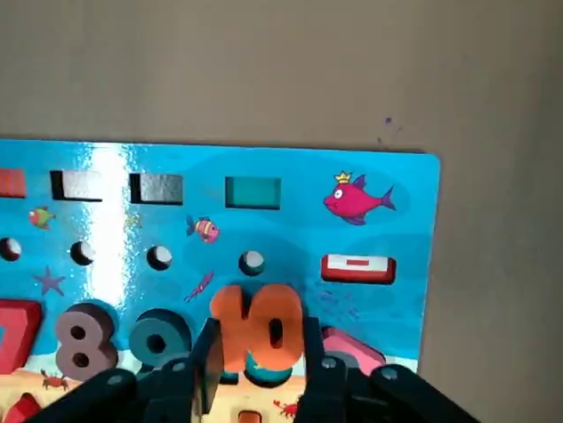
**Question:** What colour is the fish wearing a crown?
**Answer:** Pinkish red

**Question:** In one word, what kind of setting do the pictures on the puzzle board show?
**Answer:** Underwater

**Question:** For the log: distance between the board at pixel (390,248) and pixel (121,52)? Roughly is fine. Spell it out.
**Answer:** fifteen centimetres

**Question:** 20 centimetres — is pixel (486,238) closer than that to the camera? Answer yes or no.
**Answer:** yes

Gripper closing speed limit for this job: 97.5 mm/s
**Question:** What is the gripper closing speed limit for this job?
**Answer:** The gripper closing speed limit is 97.5 mm/s.

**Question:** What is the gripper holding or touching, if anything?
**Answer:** The gripper is holding an orange piece shaped like the number three.

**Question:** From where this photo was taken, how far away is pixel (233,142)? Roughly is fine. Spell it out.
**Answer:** sixteen centimetres

